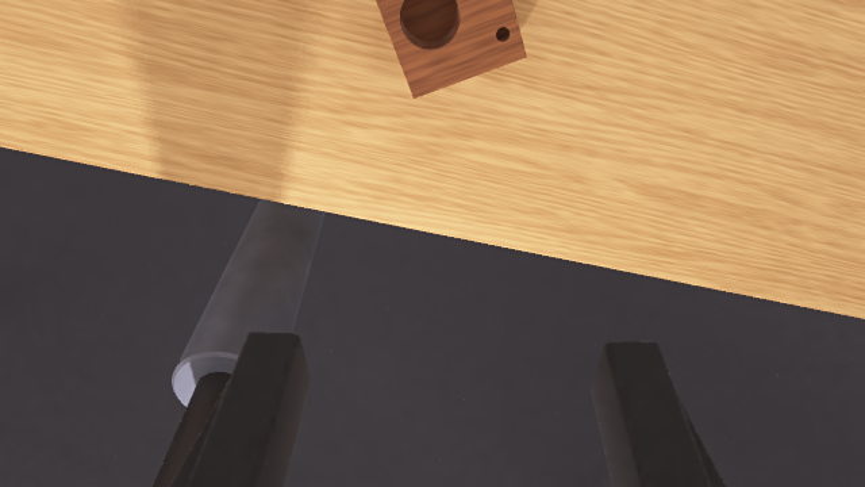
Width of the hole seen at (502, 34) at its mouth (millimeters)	8 mm
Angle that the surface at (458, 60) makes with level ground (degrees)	0 degrees
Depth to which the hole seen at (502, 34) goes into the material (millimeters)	9 mm
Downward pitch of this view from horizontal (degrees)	57 degrees
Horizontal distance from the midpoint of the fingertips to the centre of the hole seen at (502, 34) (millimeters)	48 mm
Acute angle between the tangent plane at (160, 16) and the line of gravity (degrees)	90 degrees
